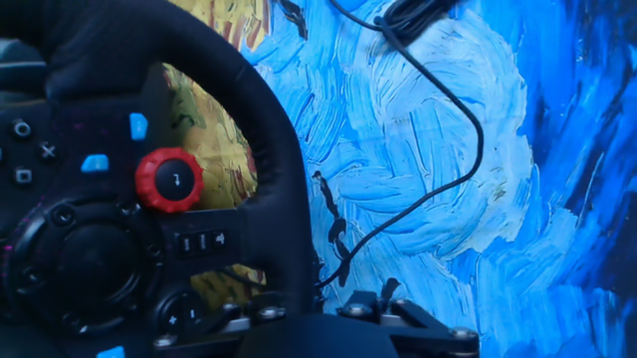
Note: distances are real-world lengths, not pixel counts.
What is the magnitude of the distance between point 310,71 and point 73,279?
236 millimetres

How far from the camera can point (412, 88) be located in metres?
0.37

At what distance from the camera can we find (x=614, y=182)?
0.38 metres

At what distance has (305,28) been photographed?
0.37 metres

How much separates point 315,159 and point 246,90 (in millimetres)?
125

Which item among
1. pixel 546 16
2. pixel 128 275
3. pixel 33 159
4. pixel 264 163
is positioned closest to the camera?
pixel 33 159

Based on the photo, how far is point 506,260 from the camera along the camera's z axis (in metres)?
0.38

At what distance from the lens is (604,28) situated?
14.52 inches

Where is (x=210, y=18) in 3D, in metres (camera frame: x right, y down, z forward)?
(-0.091, -0.128, 0.370)

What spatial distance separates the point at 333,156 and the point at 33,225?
0.23 metres

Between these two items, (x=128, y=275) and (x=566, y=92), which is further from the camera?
(x=566, y=92)

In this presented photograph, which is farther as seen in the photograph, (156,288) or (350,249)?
(350,249)

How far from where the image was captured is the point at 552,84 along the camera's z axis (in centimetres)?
37.2

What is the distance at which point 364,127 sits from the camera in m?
0.37

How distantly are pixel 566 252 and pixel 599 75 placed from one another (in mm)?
149

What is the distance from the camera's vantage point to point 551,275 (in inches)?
15.02

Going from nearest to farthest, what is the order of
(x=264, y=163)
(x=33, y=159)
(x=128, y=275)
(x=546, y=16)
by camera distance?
(x=33, y=159), (x=128, y=275), (x=264, y=163), (x=546, y=16)

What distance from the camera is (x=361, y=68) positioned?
0.37 meters

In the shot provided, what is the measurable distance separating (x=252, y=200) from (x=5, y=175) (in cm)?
12.7

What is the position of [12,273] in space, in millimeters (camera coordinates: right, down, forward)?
(-133, 43, 195)

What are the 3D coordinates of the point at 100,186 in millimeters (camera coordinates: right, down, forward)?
(-108, 6, 222)

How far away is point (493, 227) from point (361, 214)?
11.0 centimetres

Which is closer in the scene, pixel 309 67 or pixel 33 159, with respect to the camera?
pixel 33 159
